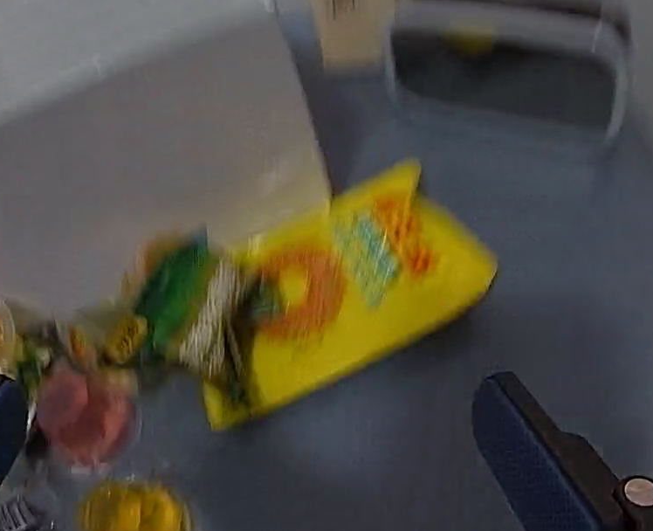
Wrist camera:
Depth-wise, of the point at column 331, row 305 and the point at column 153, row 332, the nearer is the point at column 153, row 332.
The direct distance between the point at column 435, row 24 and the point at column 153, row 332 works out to 19 centimetres.
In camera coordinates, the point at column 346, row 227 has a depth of 23 centimetres.
